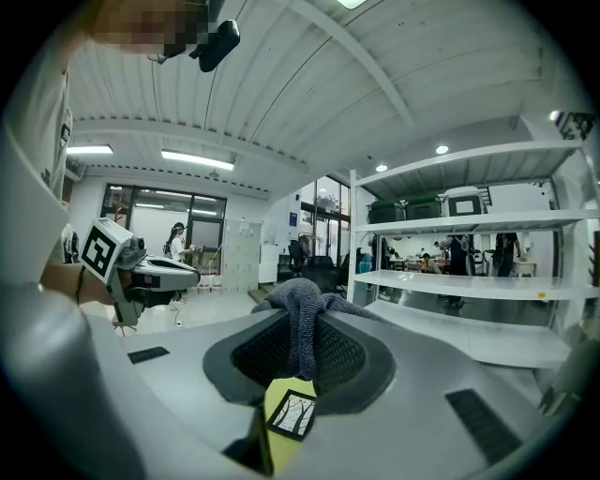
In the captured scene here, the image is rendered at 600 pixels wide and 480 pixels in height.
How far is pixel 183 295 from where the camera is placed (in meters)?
2.597

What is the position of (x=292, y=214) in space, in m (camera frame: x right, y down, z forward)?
(-0.255, -0.895, 4.856)

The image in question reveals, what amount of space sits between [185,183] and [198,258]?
6.688 feet

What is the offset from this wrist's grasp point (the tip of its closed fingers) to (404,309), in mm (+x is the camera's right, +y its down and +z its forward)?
(1085, 670, 1085)

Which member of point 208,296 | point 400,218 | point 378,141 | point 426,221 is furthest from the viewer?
point 208,296

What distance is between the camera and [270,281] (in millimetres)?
3764

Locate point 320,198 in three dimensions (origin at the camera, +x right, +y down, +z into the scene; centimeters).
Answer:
(86.2, -182.0, 601.0)

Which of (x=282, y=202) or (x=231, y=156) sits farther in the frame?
(x=282, y=202)

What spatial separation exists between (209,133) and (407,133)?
2.746 meters

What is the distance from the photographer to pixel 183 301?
7.712 ft

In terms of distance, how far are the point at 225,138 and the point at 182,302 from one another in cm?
318.0

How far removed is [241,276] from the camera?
134.24 inches

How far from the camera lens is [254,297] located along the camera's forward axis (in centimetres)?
303.1

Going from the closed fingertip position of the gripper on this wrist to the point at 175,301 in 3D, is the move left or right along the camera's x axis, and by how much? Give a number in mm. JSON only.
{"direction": "left", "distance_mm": 2577}

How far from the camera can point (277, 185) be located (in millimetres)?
3690

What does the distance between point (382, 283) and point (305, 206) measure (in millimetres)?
4806

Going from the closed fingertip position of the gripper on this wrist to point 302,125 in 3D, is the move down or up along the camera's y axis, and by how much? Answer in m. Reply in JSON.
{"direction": "up", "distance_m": 1.659}

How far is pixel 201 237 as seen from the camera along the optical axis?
3.430 m

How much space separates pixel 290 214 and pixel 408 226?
4159 millimetres

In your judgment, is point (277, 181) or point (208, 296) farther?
point (277, 181)

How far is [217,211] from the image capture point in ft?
12.074

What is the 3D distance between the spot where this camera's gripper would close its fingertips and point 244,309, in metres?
2.975

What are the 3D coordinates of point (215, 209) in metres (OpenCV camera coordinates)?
(-2.423, -0.870, 3.651)

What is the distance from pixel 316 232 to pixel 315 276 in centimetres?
401.7

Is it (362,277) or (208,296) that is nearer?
(362,277)

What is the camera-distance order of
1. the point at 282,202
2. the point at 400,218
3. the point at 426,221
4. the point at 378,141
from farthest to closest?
the point at 282,202 > the point at 378,141 > the point at 400,218 > the point at 426,221

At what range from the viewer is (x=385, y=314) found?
1142 millimetres
